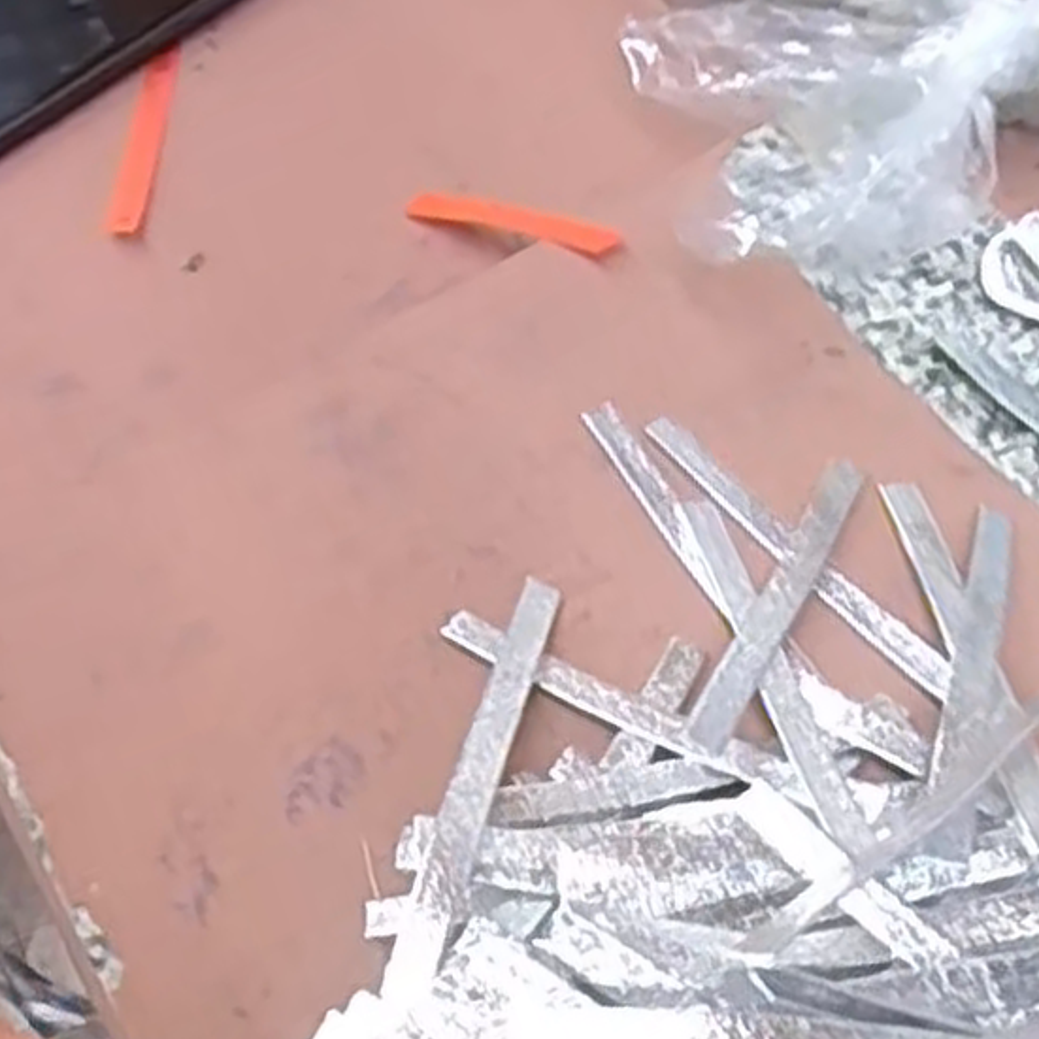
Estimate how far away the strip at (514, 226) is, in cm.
37.6
